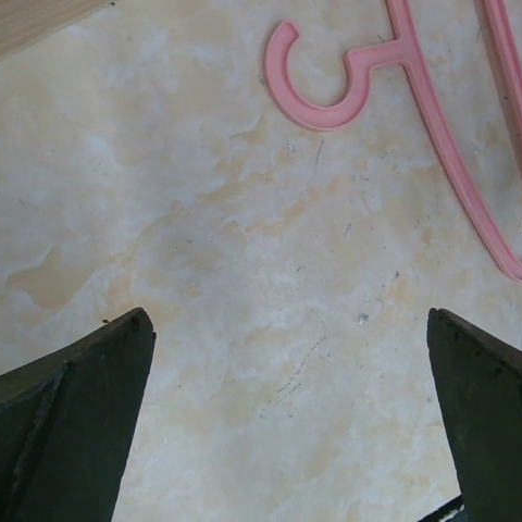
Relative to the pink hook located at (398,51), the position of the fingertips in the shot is lower.
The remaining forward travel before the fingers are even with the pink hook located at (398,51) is 26.2 centimeters.
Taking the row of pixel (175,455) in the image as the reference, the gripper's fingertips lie above it.
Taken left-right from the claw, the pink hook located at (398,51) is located 8.0 centimeters to the right.
